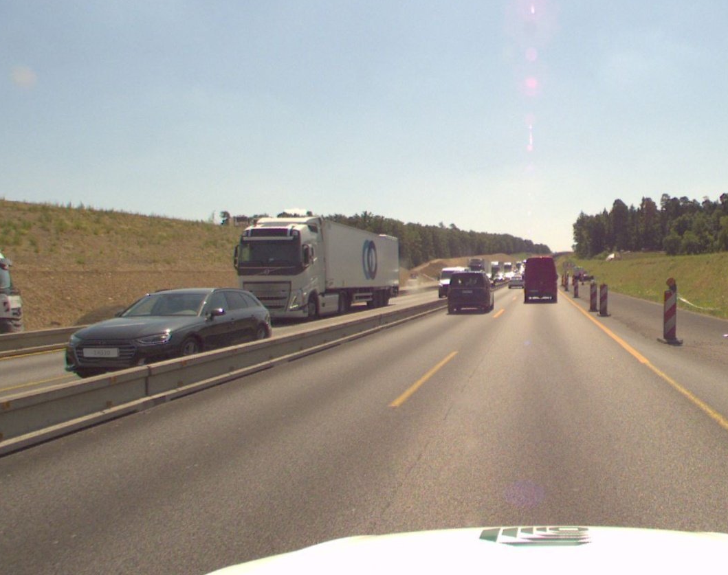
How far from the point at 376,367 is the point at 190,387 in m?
3.25

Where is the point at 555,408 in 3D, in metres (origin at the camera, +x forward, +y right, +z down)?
(7.52, 2.26, 1.40)

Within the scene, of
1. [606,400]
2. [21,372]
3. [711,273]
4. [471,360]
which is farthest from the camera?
[711,273]

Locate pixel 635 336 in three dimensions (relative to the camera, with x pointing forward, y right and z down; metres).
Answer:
(15.82, 6.89, 1.24)

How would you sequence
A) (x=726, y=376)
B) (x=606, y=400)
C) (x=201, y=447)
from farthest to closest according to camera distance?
(x=726, y=376) → (x=606, y=400) → (x=201, y=447)

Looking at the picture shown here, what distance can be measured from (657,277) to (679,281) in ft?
35.7

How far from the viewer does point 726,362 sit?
1054cm

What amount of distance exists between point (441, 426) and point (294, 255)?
20183 millimetres

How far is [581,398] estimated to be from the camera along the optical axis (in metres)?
7.97

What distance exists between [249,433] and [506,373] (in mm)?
4785

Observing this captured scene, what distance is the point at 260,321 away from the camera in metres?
14.2

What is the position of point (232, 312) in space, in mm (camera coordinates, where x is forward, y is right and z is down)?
(13448, -2257, 449)

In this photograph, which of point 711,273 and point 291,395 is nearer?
point 291,395

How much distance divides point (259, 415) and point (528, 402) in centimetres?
312

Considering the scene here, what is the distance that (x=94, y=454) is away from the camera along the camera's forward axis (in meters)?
6.75

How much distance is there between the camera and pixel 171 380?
977 cm

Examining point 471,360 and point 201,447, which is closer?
point 201,447

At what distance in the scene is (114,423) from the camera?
27.3 ft

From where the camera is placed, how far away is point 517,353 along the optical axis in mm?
13099

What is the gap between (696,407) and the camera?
272 inches

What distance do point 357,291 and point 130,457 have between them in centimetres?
2786

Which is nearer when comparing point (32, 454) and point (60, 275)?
point (32, 454)

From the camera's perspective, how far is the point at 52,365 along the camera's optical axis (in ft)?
49.5
